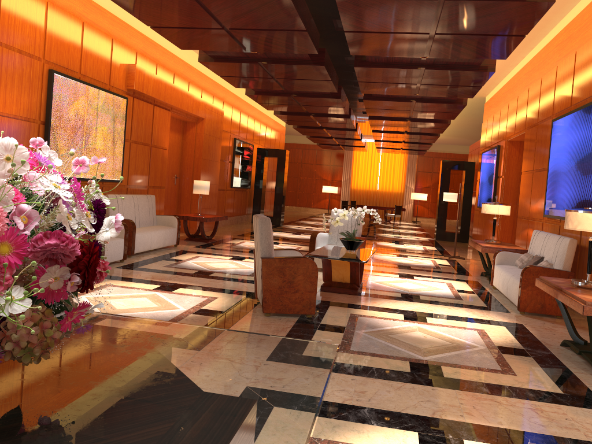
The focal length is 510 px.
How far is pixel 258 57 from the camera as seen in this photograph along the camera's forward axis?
334 inches

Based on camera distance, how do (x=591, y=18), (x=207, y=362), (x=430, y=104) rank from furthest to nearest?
(x=430, y=104) > (x=591, y=18) > (x=207, y=362)

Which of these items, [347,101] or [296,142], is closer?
[347,101]

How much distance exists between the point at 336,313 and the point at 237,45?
4247mm

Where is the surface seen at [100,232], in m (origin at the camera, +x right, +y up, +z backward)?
(-0.50, -0.08, -1.32)

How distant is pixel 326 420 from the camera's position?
9.32 feet

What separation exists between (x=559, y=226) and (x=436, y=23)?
3330 mm

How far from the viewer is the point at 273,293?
494 cm

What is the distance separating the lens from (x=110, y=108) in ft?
27.0

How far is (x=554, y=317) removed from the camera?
6.00 meters

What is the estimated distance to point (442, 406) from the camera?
316 centimetres

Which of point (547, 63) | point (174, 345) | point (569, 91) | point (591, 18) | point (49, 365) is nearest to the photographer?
point (49, 365)

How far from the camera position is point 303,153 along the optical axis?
28.3 m

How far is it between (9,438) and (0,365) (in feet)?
1.38

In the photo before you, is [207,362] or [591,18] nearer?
[207,362]

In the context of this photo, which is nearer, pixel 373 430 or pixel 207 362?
pixel 207 362

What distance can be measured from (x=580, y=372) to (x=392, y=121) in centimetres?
1042

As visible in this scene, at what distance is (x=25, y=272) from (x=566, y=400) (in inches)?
138

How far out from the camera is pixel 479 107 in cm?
1576

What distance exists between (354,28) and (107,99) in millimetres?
4169

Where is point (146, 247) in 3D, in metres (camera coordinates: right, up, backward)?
(-2.41, -0.74, -8.27)

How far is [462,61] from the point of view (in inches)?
305

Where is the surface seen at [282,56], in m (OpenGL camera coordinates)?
(-0.22, 2.35, -8.29)
